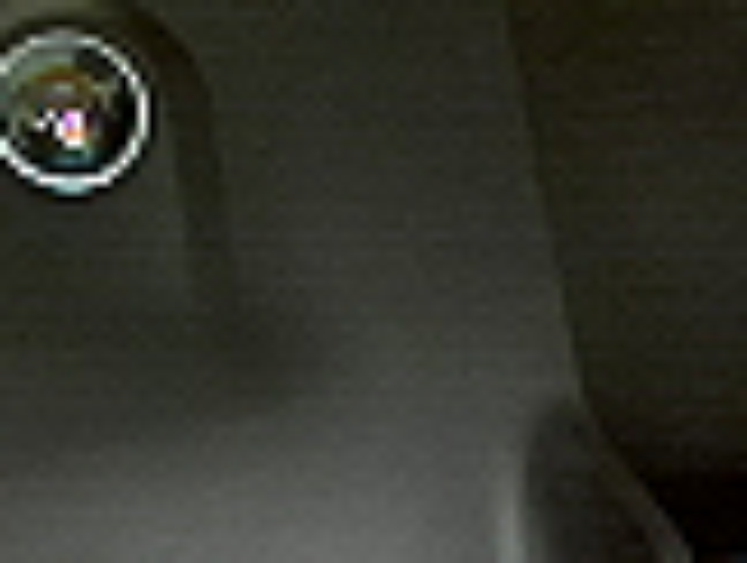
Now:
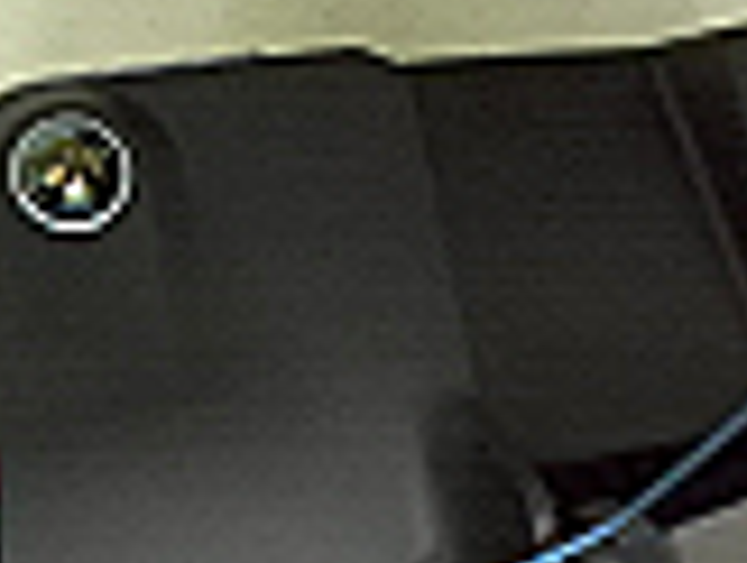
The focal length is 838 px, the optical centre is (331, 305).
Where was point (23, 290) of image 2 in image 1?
[2, 264]
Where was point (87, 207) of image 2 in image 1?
[88, 160]
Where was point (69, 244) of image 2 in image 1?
[64, 206]
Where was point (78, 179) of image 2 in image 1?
[76, 122]
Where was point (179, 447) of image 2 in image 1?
[207, 471]
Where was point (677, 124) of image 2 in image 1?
out of view
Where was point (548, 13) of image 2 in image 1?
out of view
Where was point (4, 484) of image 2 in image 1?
out of view
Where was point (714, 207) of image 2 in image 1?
out of view
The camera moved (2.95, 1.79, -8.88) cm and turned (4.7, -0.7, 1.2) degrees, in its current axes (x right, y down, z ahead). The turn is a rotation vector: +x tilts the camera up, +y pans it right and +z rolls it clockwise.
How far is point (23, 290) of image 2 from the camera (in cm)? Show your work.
In image 1: (2, 264)
Lens distortion: small
Without the rotation = (2, 264) rotated by (-4.7, 0.7, -1.2) degrees = (14, 340)
Shift in y = 340 − 290 = 50 px
Pixels from centre = 340 − 305 = 35 px
Depth = (focal length × move down − pixels from centre × move ahead) / shift = (838 × 1.79 − 35 × (-8.88)) / 50 = (1500.02 − (-310.8)) / 50 = 1810.82 / 50 = 36.2 cm
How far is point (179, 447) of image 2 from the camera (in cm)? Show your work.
In image 1: (207, 471)
Lens distortion: small
Without the rotation = (207, 471) rotated by (-4.7, 0.7, -1.2) degrees = (219, 546)
Shift in y = 546 − 447 = 99 px
Pixels from centre = 546 − 305 = 241 px
Depth = (focal length × move down − pixels from centre × move ahead) / shift = (838 × 1.79 − 241 × (-8.88)) / 99 = (1500.02 − (-2140.08)) / 99 = 3640.1 / 99 = 36.8 cm
